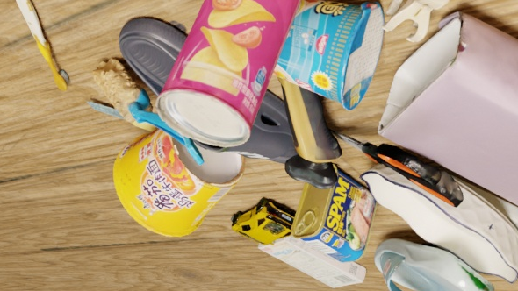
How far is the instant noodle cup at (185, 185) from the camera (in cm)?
98.7
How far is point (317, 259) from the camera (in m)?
1.264
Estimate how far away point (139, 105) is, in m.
0.854
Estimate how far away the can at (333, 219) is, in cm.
101.6
